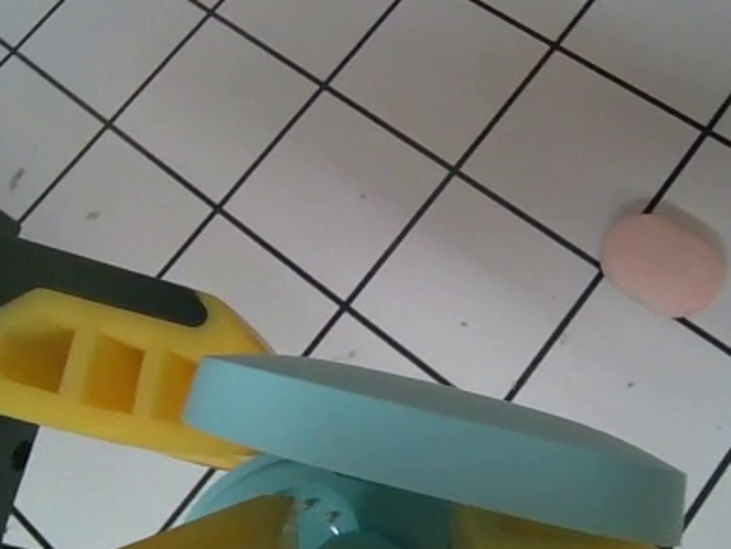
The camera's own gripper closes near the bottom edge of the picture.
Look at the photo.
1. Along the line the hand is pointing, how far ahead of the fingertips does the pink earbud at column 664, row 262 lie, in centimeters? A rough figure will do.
about 26cm
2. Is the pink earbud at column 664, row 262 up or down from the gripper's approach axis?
down
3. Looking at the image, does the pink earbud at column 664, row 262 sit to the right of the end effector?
yes
